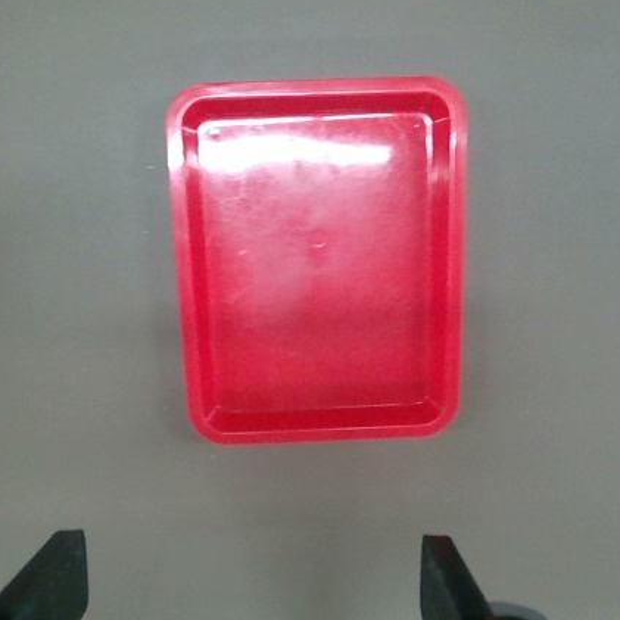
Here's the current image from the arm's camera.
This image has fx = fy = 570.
Question: Is the width of the red tray seen at <317, 190> above 130 millimetres?
Answer: Yes.

Question: distance camera the red tray seen at <317, 190>
Answer: About 537 millimetres.

